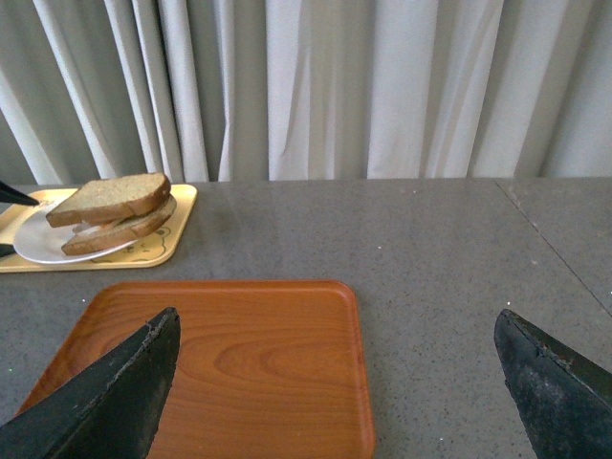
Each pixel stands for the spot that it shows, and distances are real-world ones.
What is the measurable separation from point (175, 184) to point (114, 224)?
8.78 inches

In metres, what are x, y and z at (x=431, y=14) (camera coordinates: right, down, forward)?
(0.177, -0.310, 0.533)

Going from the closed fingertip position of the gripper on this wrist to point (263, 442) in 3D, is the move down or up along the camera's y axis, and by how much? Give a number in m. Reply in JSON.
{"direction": "down", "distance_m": 0.149}

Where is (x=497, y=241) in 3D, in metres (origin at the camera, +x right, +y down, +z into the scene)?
(0.274, 0.010, 0.542)

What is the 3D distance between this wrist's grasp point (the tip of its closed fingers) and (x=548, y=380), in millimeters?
49

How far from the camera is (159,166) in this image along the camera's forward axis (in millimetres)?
700

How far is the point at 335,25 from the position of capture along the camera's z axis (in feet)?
1.85

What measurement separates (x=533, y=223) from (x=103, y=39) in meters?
0.73

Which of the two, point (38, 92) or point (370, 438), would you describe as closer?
point (370, 438)

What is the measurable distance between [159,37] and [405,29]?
0.37 meters

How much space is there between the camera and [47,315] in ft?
1.44

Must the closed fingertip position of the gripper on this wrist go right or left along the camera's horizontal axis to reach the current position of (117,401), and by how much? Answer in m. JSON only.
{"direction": "left", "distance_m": 0.043}

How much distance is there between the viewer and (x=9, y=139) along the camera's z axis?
0.69 m

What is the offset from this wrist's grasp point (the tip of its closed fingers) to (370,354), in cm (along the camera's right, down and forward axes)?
(5.7, 9.9, 28.3)

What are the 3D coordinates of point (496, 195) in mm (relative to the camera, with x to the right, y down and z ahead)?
(329, -67, 655)

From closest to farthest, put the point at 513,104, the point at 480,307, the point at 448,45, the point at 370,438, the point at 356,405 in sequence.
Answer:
the point at 370,438, the point at 356,405, the point at 480,307, the point at 448,45, the point at 513,104

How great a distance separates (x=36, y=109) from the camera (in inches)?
25.89

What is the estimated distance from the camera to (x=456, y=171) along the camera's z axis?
68.9 cm

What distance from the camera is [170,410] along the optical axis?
1.098ft

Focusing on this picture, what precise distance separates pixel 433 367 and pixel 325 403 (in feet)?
0.37

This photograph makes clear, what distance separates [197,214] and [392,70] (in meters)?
0.38

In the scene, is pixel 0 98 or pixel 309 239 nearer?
pixel 309 239

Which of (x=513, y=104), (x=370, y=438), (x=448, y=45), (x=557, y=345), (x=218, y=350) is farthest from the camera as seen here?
(x=513, y=104)

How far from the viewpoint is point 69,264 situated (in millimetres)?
513

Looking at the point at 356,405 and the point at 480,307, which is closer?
the point at 356,405

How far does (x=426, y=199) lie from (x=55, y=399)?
2.090 ft

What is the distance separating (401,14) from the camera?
542mm
